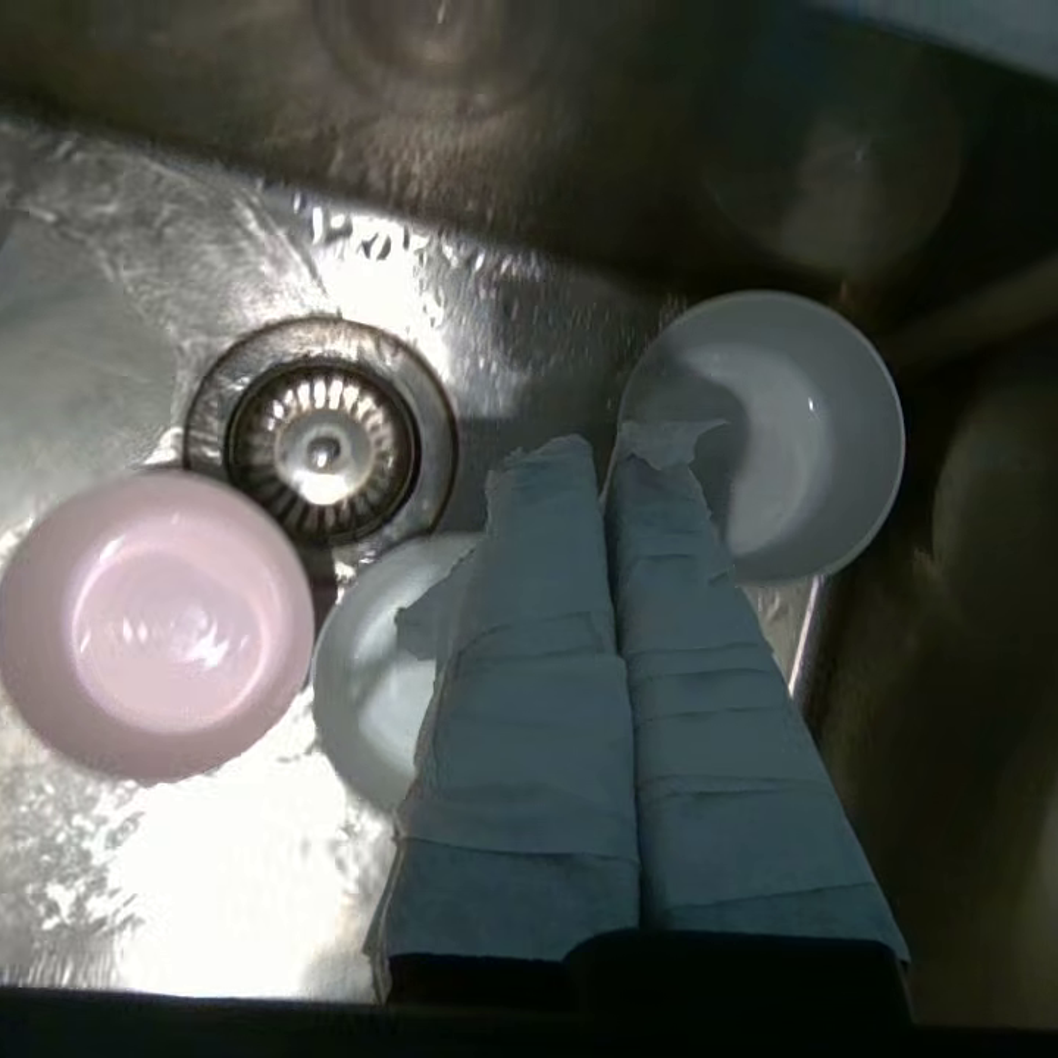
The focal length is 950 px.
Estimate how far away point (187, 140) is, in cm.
39.6
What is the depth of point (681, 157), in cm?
31.4
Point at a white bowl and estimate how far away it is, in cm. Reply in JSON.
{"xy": [365, 691], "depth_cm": 41.1}
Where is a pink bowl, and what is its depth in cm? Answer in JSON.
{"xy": [156, 626], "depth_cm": 40.5}
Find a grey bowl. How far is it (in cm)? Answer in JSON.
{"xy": [807, 425], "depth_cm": 42.9}
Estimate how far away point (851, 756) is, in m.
0.399
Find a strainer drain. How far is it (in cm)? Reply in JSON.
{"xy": [321, 434], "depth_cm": 42.2}
